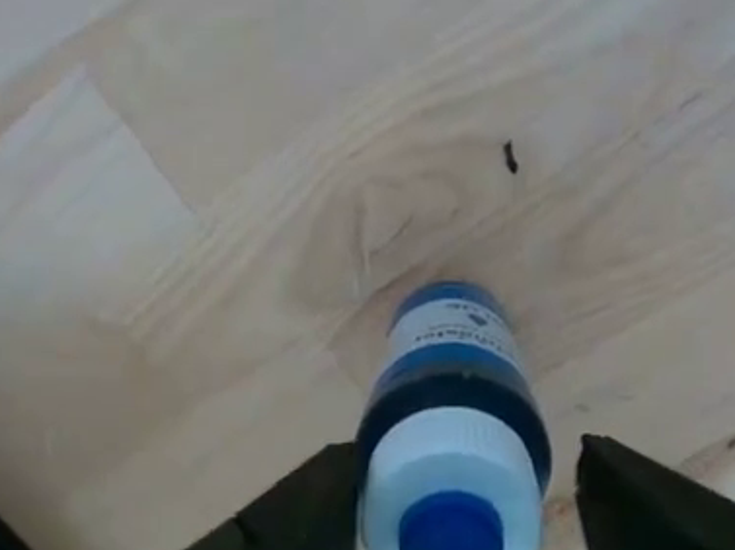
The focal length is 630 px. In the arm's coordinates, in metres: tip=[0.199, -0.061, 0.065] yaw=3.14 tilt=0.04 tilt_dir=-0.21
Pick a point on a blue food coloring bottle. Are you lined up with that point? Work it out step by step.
Blue food coloring bottle: pixel (451, 445)
Going straight down, the gripper lands at: (463, 453)
Gap right in the picture ≈ -0.002 m
Gap up in the picture ≈ 0.008 m
Picture right, in the arm's axes = (cos(yaw), sin(yaw)) = (cos(3.14), sin(3.14)) = (-1.000, 0.002)
Picture up, in the arm's axes = (-sin(yaw), cos(yaw)) = (-0.002, -1.000)
Move = gap right · picture right + gap up · picture up = -0.002 · (-1.000, 0.002) + 0.008 · (-0.002, -1.000) = (0.002, -0.008) m
New position = tip + move = (0.199, -0.061) + (0.002, -0.008) = (0.201, -0.069) m
Length of the move = √(0.002² + (-0.008)²) = 0.008 m
Lined up (within 0.02 m)? 0.008 < 0.02, so yes
